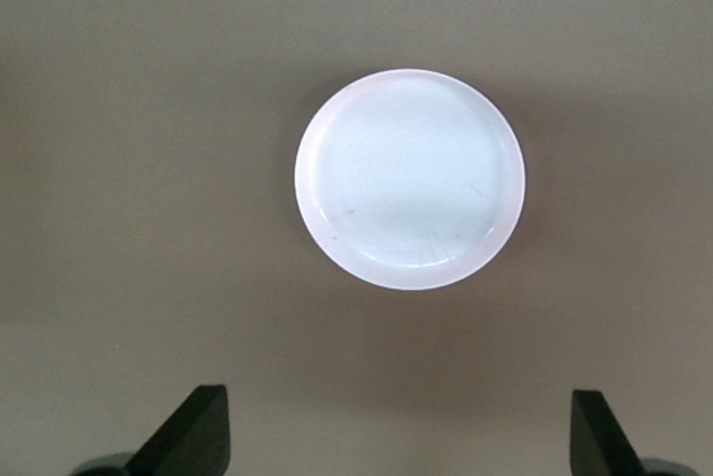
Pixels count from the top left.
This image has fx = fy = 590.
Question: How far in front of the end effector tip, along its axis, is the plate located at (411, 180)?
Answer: 327 mm

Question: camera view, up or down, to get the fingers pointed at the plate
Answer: Up

